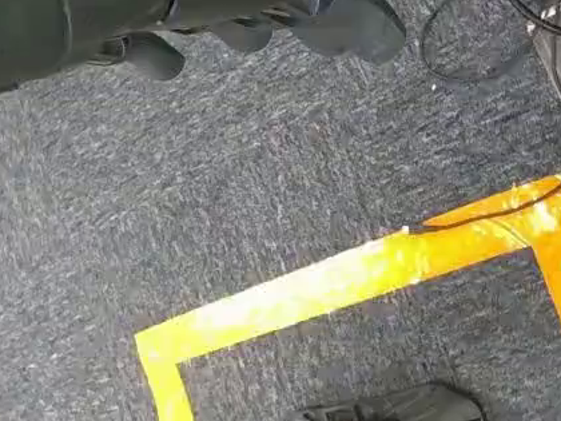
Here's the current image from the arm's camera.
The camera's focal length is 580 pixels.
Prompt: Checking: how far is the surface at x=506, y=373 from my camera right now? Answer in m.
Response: Maybe 0.590 m.

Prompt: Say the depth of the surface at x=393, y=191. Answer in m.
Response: Roughly 0.660 m.

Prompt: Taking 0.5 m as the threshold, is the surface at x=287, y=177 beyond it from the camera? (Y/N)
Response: Y

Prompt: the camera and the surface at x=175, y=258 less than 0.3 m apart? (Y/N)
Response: N

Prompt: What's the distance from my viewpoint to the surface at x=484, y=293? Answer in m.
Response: 0.606 m, roughly.

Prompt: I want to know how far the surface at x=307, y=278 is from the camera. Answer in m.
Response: Depth: 0.699 m.

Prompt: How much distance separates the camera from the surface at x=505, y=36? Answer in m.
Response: 0.619 m from the camera.

